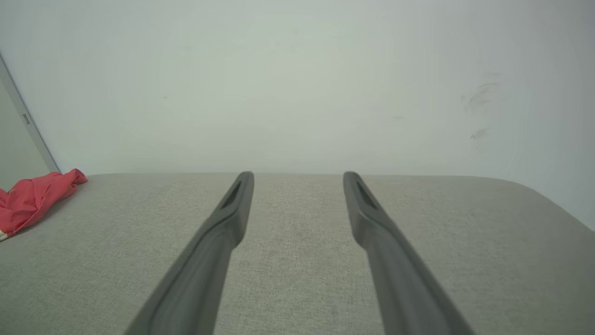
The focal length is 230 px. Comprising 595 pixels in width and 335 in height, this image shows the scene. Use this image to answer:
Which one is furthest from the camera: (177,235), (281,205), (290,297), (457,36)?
(457,36)

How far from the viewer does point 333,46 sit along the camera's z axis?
537 millimetres

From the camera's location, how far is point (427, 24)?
1.596 feet

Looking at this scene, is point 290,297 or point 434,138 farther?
point 434,138

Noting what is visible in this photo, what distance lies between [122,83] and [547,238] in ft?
3.273

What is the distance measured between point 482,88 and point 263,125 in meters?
0.548

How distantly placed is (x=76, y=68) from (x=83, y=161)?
35.1 centimetres

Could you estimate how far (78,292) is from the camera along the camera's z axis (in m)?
0.243

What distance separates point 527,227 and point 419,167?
33.9 cm

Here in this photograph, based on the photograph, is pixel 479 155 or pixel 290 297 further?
pixel 479 155

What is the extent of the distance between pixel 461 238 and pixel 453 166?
1.304 ft

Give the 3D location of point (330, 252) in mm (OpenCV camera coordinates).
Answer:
(40, 104, 269)

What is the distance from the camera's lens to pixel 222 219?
0.079 metres

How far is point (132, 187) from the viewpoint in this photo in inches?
19.01

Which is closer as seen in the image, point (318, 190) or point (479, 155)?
point (318, 190)

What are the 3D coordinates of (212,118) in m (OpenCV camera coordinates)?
(-0.248, -0.139, 0.664)

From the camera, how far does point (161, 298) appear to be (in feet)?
0.181

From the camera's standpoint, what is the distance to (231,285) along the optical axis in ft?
0.785

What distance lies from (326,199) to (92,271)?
1.077 ft

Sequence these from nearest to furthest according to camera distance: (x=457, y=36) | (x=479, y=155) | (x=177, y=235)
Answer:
(x=177, y=235)
(x=457, y=36)
(x=479, y=155)

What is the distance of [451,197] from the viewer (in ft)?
1.175

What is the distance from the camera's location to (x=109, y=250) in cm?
30.0

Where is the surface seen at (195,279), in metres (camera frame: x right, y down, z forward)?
(-0.028, 0.031, 0.061)
